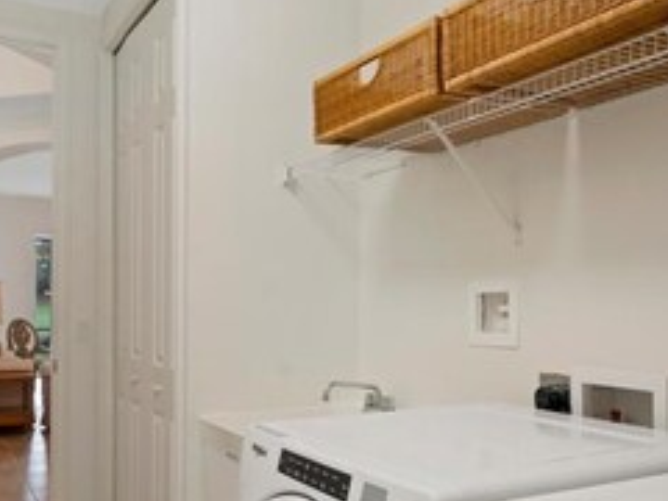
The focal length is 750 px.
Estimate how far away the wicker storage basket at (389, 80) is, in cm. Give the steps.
Edges: (312, 126), (442, 61)
Actual size ~ 33.5 cm
Apparent size = sqrt((442 - 312)**2 + (126 - 61)**2) = 145 px
Depth = focal length * actual size / apparent size = 750 * 33.5 / 145 = 173.3 cm
